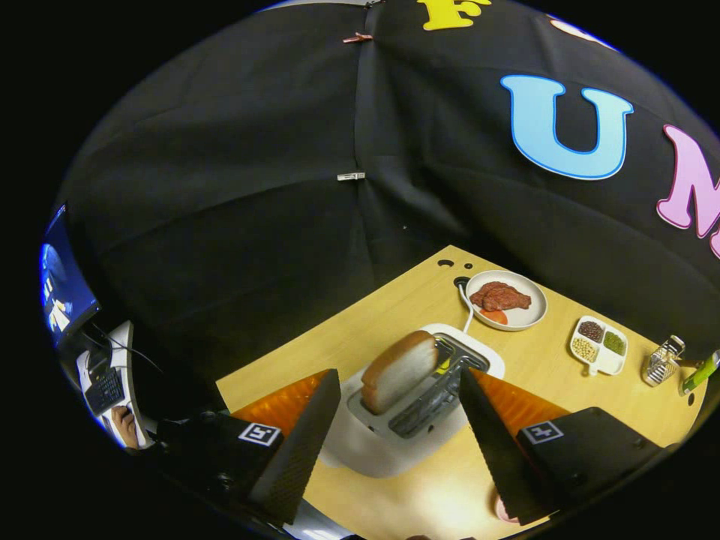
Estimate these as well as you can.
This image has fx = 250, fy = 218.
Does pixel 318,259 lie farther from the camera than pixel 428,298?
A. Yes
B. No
A. Yes
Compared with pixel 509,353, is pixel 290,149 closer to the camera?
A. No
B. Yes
A. No
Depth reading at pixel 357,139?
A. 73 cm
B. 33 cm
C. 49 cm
A. 73 cm
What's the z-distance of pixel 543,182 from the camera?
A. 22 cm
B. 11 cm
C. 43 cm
C. 43 cm
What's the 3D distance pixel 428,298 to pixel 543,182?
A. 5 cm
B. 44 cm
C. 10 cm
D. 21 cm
B. 44 cm
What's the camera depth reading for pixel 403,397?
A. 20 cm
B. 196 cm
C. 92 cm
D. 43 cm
A. 20 cm
